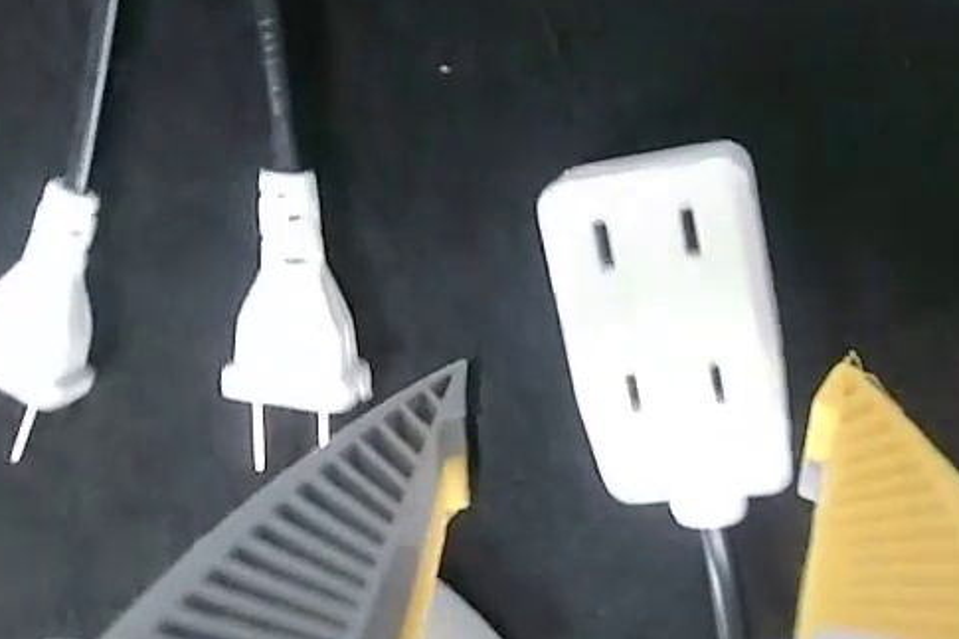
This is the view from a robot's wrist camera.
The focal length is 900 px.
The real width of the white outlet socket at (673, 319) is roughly 3 centimetres.
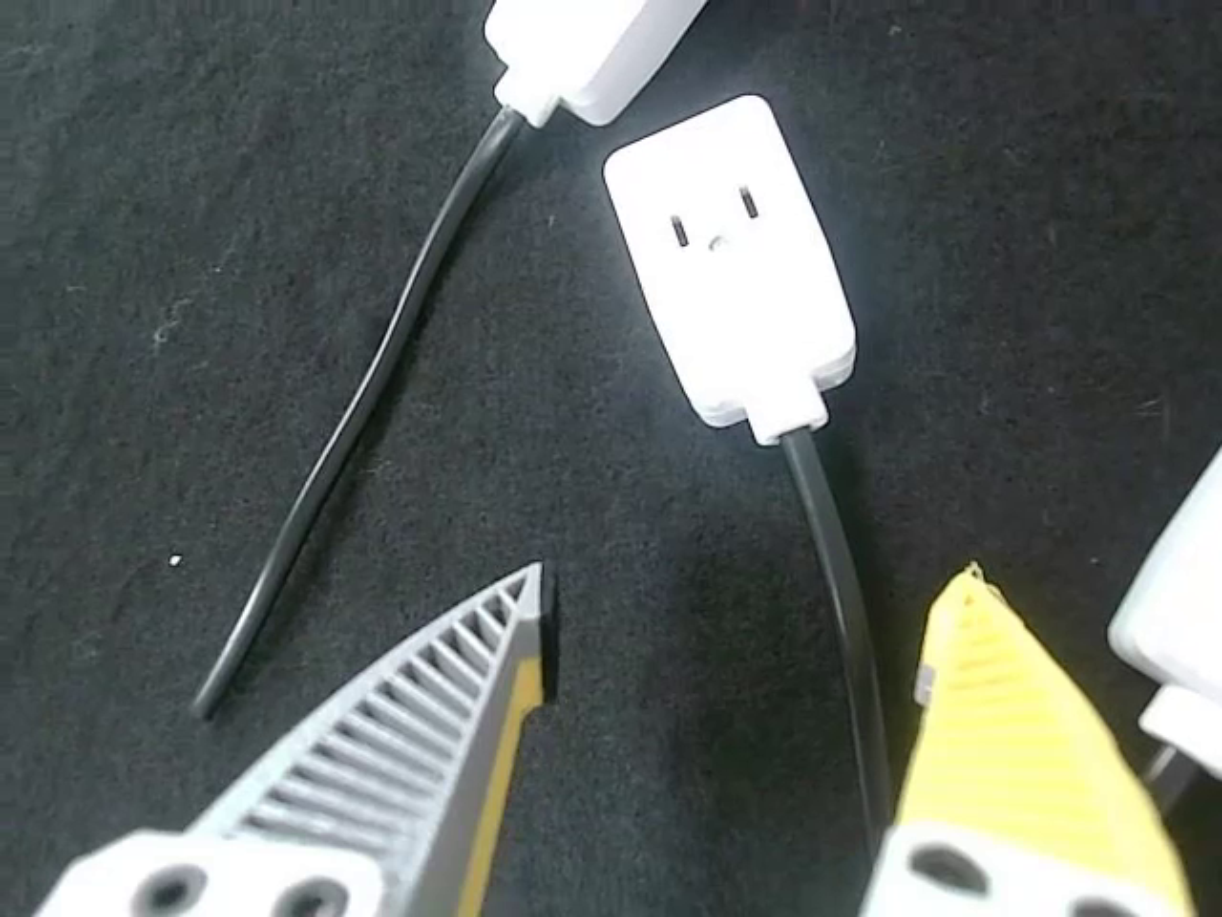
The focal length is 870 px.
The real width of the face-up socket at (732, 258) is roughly 3 centimetres.
